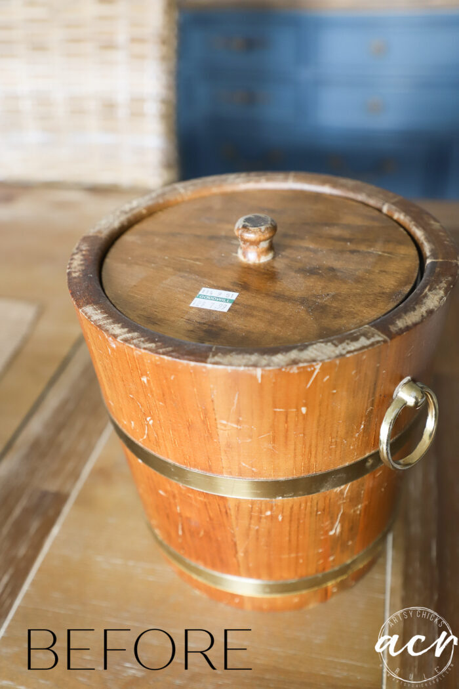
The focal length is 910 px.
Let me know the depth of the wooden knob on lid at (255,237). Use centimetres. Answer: 56.6 centimetres
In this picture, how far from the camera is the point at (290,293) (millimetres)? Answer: 550 millimetres
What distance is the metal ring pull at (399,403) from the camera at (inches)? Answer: 20.5 inches
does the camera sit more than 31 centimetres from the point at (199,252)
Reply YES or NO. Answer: YES
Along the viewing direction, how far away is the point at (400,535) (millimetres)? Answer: 676 millimetres
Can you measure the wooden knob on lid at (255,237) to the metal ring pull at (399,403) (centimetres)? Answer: 13.5 centimetres
